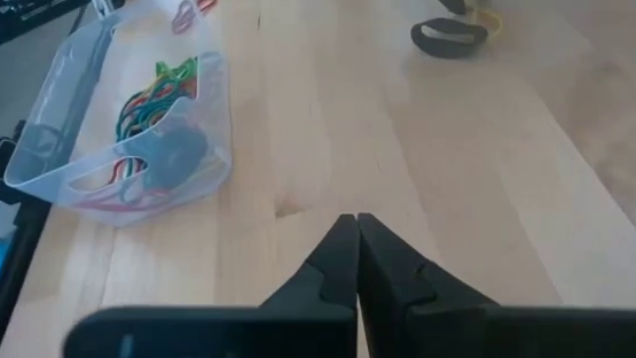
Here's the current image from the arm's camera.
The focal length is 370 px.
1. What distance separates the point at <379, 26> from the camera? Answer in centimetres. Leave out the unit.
33.6
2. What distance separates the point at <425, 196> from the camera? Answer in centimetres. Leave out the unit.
22.7
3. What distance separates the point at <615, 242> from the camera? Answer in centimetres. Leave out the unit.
18.0
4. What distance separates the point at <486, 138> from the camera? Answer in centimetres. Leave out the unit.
23.6
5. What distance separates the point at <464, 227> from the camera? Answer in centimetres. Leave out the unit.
20.9
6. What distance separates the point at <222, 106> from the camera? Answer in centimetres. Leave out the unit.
34.1
